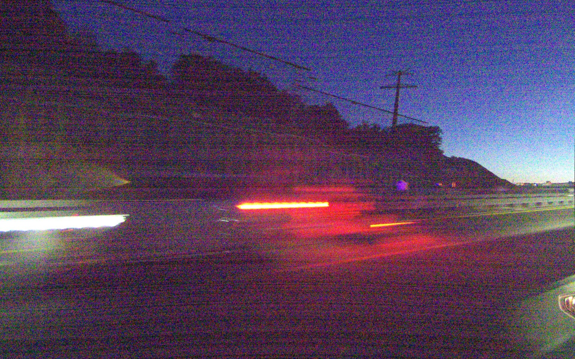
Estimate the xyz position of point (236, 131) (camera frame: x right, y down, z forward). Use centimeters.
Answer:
(-999, -902, 5530)

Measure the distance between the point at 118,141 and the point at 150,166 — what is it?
18.3 ft

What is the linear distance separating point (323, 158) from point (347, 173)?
7946mm

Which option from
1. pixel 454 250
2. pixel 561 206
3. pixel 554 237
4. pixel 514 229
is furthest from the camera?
pixel 561 206

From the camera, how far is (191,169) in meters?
50.0

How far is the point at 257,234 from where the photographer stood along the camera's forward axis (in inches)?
210

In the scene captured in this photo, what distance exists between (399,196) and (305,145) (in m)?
56.0

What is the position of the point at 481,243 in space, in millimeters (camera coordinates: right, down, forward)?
(4856, 1498, 7467)

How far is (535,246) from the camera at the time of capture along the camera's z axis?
7.19 meters

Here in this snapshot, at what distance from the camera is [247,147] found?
5615cm

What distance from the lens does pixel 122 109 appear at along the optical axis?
46226 millimetres

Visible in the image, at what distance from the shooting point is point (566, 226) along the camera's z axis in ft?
35.6

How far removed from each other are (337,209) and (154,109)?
49.9 m

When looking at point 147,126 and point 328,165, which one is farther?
point 328,165

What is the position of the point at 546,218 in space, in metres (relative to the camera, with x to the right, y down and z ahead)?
(11.55, 1.59, 13.28)

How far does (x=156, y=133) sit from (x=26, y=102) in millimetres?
15927

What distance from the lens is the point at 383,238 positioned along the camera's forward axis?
788 centimetres

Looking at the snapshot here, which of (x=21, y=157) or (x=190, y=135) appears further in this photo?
(x=190, y=135)

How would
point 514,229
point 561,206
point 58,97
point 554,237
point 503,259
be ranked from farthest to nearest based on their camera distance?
point 58,97
point 561,206
point 514,229
point 554,237
point 503,259

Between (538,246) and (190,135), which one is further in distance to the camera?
(190,135)

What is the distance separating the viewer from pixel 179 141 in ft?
162

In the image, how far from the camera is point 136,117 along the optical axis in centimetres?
4613

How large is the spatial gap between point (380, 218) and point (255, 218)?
3.98 m
